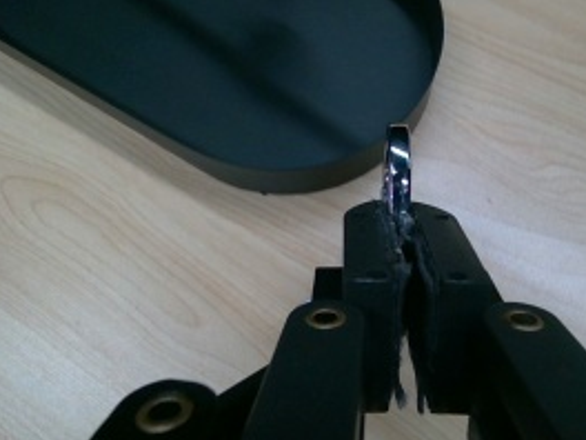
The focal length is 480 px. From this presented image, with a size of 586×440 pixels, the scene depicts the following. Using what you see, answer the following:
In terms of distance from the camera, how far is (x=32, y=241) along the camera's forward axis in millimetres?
246

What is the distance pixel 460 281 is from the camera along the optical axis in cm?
7.4

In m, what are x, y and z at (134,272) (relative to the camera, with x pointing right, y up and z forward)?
(-0.072, -0.024, 0.235)

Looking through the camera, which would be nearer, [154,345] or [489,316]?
[489,316]

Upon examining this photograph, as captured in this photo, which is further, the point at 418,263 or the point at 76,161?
the point at 76,161

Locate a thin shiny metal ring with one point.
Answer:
(398, 165)

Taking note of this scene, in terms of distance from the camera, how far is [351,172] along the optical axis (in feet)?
0.74

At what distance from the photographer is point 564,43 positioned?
24.8 cm

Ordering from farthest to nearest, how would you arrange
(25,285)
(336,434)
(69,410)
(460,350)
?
1. (25,285)
2. (69,410)
3. (460,350)
4. (336,434)

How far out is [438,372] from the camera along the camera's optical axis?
77 millimetres

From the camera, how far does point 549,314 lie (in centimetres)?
6.9

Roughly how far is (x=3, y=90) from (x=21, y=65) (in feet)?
0.05

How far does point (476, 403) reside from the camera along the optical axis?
0.07 metres

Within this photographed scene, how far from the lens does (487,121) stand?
238 mm

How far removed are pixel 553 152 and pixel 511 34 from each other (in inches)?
2.88

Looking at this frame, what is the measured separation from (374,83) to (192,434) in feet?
0.73

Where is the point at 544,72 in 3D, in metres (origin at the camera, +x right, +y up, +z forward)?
(0.135, 0.080, 0.244)

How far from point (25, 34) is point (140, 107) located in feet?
0.27
